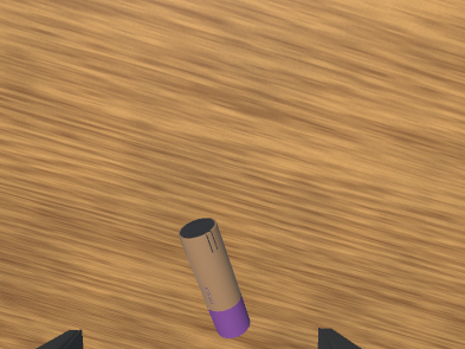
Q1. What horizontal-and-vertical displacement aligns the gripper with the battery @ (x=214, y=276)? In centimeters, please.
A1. right: 0.5 / up: 1.6

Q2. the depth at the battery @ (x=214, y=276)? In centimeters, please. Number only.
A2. 19.7

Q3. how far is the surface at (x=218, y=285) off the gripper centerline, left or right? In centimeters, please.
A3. right: 0.7

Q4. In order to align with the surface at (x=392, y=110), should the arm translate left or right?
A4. right

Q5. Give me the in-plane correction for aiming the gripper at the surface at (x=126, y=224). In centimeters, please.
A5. left: 4.5 / up: 4.0

